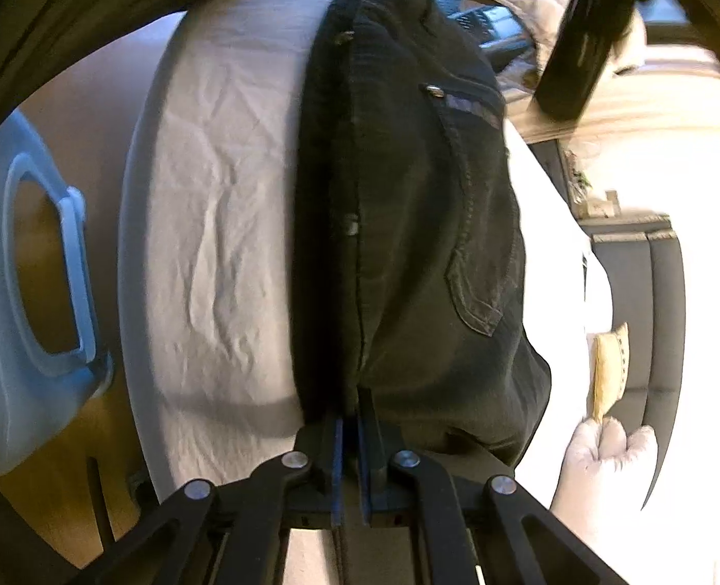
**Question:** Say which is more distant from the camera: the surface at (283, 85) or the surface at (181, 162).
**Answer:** surface at (283, 85)

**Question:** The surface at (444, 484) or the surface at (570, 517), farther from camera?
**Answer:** surface at (570, 517)

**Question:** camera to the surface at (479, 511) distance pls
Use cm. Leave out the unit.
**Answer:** 6.0

